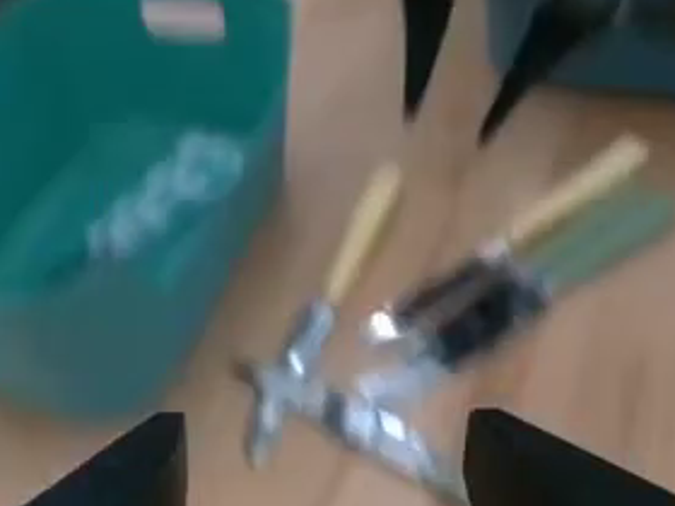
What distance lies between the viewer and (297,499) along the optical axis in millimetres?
366

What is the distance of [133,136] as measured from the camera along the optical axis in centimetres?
55.7

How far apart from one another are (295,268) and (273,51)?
136 mm

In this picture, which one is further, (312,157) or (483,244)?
(312,157)

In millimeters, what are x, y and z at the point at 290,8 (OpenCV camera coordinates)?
(-29, -141, 465)

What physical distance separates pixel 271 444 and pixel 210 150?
0.230m

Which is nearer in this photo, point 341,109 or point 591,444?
point 591,444

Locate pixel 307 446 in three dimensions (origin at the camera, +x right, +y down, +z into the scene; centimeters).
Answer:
(-1.6, 9.7, 38.5)

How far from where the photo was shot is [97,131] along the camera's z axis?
55.1 centimetres

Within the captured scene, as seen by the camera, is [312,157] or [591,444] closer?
[591,444]

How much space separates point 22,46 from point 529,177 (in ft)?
1.078

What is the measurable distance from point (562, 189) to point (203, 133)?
24.1 centimetres

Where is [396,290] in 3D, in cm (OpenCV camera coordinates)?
(3.2, 2.2, 45.2)

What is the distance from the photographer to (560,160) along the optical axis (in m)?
0.520

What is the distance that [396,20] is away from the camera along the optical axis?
648 millimetres

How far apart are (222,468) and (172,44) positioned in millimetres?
292

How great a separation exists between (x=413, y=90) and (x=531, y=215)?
0.111m

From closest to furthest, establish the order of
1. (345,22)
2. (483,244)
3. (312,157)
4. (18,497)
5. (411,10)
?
(18,497) < (411,10) < (483,244) < (312,157) < (345,22)

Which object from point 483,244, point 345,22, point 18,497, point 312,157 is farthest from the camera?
point 345,22

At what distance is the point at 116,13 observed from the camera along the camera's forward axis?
0.514 metres

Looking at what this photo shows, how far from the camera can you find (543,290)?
1.457ft

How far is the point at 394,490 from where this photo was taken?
1.207 feet

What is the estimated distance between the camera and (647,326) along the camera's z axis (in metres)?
0.426
